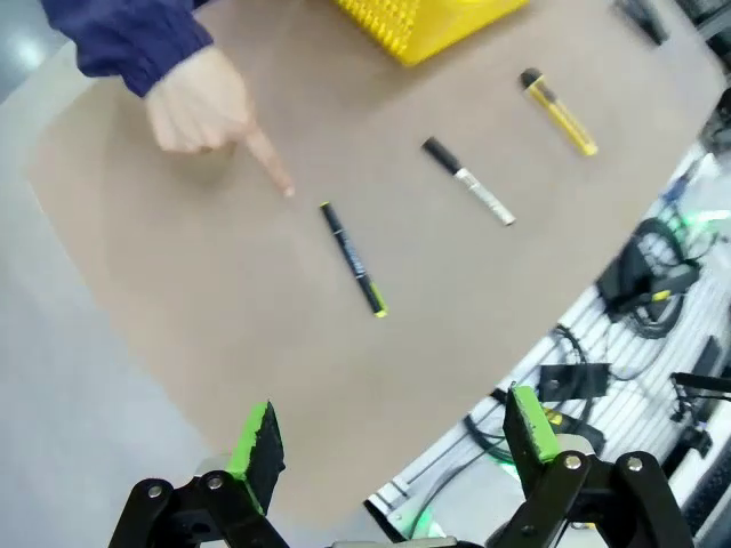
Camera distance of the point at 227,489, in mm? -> The point at 227,489 lies at roughly 89 mm from the camera.
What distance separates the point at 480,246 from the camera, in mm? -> Along the camera's viewing axis, the point at 480,246 is 463 mm out.
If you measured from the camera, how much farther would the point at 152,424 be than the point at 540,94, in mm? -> The additional distance from the camera to the point at 152,424, beyond the point at 540,94, is 739 mm.
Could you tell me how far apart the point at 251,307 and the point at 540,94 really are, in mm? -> The segment joining the point at 251,307 and the point at 540,94 has a length of 456 mm.
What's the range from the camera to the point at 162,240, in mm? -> The distance between the lens and the point at 162,240 is 401 mm.
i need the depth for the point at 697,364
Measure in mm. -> From where the picture was taken, the point at 697,364 is about 714 mm away.
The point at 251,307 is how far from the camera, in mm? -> As far as I can tell, the point at 251,307 is 418 mm from the camera.
